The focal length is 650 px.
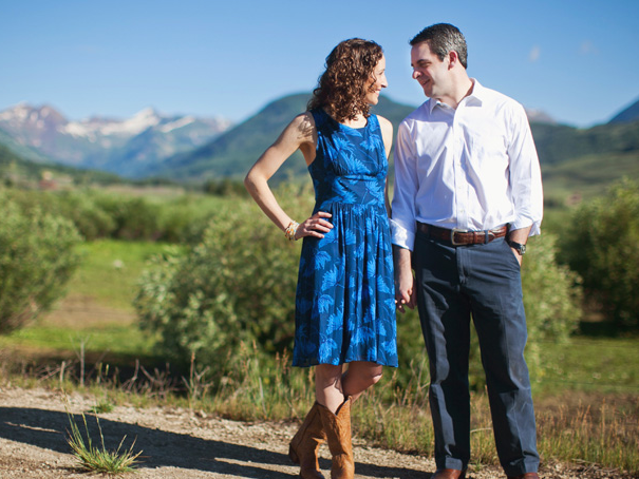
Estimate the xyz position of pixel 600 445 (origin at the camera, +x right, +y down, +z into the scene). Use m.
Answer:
(1.64, 1.20, 3.79)

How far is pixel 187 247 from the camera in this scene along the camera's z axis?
10.2 metres

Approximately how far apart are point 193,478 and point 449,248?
5.51 ft

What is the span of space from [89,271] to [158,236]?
1330cm

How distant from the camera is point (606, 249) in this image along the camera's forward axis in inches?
667

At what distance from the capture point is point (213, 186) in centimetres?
6873

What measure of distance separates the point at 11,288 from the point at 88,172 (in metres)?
60.6

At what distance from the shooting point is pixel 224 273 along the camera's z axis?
8.45 meters

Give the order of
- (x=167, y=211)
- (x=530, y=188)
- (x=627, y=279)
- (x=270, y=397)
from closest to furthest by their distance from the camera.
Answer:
(x=530, y=188) → (x=270, y=397) → (x=627, y=279) → (x=167, y=211)

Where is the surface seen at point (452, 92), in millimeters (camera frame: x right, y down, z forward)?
(627, -695, 3082)

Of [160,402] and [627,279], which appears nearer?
[160,402]

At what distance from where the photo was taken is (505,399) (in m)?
3.09

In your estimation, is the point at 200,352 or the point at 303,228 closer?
the point at 303,228

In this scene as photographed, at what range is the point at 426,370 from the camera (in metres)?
8.02

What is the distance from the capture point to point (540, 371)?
9.06 m

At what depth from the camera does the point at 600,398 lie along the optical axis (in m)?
9.75

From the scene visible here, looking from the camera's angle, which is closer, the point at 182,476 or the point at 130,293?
the point at 182,476

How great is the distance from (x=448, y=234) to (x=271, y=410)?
7.45 feet

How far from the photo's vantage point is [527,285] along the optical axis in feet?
29.9

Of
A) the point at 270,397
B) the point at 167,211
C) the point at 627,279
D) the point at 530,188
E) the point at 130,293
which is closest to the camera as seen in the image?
the point at 530,188

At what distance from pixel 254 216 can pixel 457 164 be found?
19.4ft

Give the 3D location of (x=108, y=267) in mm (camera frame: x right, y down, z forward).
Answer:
(-8306, 1100, 25210)

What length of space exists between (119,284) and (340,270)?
20393 millimetres
